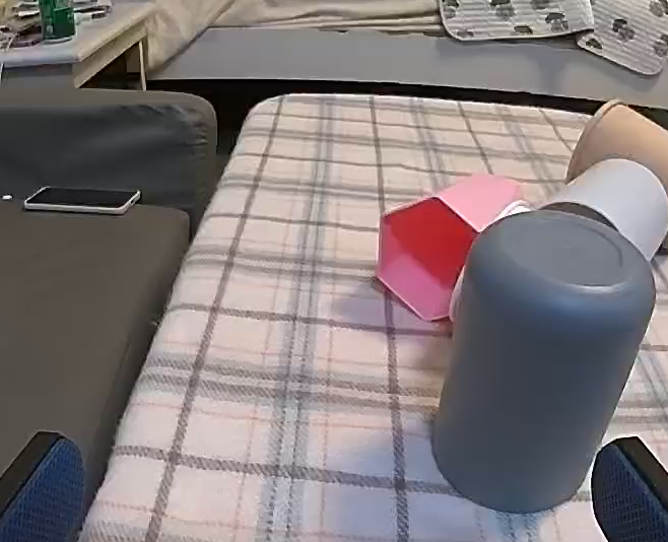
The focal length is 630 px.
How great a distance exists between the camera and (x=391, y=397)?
281 millimetres

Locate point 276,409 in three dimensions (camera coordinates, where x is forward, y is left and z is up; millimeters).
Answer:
(272, 25, -61)

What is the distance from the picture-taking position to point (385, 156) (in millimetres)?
511

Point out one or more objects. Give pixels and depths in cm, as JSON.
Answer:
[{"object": "plaid tablecloth", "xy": [319, 483], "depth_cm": 23.9}, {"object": "grey cup", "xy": [537, 356], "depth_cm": 18.9}, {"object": "phone", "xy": [82, 199], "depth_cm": 83.9}]

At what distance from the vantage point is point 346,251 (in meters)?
0.385

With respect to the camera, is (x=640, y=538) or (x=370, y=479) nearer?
(x=640, y=538)

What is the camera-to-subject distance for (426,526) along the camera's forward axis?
22.2cm

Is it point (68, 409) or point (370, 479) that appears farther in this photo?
point (68, 409)

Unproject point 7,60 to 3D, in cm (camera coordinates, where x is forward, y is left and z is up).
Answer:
(96.7, 58.5, 37.6)

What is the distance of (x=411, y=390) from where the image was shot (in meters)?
0.285

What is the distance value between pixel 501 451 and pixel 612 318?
0.213 ft

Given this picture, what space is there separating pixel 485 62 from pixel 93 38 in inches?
36.99

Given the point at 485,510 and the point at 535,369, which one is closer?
the point at 535,369

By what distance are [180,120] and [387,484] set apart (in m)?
0.691

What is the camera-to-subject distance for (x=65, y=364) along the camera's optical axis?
1.898 feet

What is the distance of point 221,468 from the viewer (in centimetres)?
24.2

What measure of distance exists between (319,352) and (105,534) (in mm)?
137

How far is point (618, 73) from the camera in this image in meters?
1.482
